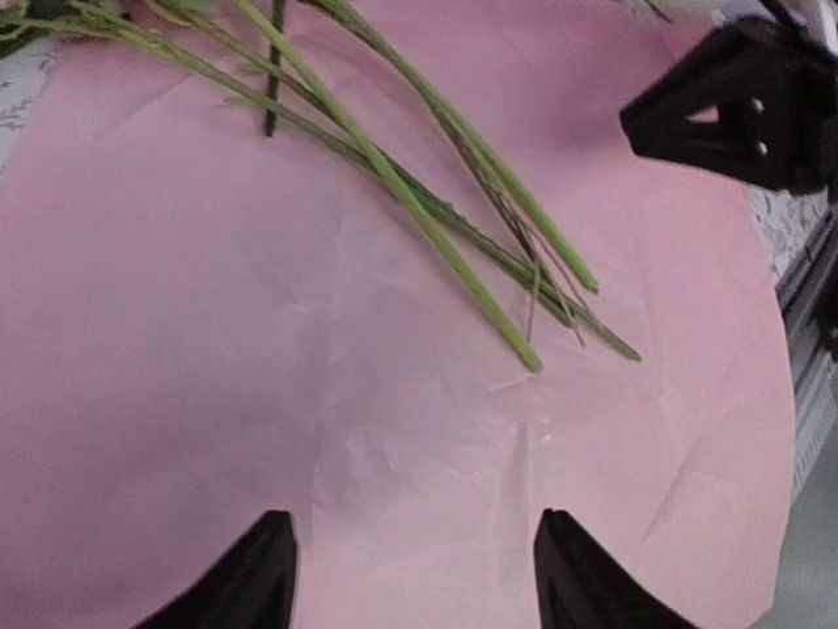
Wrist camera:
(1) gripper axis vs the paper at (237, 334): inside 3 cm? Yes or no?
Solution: no
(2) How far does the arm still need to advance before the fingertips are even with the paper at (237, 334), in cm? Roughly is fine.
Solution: Estimated 9 cm.
